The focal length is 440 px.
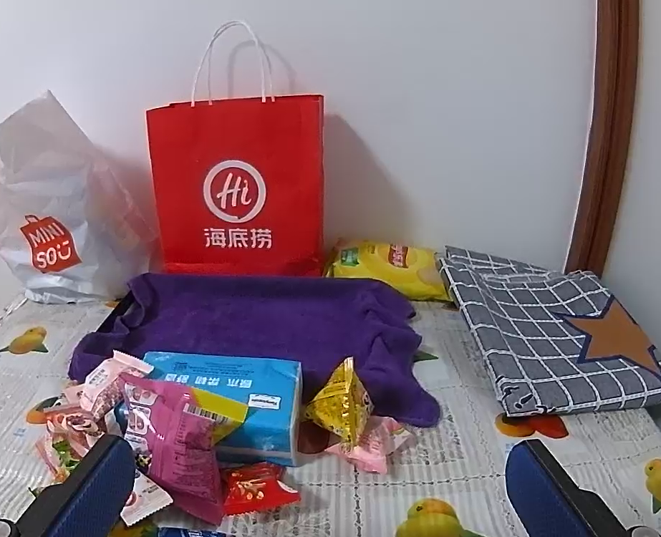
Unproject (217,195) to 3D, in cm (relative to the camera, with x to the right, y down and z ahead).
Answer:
(-14.6, -9.6, 55.9)

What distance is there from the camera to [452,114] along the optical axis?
628 mm

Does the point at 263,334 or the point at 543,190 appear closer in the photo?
the point at 263,334

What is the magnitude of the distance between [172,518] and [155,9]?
654 mm

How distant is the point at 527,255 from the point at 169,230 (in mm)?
583

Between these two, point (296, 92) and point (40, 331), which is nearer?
point (40, 331)

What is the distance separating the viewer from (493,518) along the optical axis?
0.963 ft

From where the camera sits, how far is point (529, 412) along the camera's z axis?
1.257 feet

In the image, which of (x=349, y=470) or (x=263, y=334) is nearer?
(x=349, y=470)

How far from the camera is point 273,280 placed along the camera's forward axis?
593 millimetres

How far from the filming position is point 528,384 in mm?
408

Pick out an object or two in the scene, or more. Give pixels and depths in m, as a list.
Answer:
- pink bag (175, 442): 0.278 m

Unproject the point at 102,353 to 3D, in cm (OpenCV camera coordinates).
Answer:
(-26.1, 9.2, 45.2)

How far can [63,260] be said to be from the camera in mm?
549

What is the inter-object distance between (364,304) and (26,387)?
421mm

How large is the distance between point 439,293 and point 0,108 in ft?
2.627

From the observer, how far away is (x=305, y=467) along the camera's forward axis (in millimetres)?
347

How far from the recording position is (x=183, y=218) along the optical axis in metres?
0.574
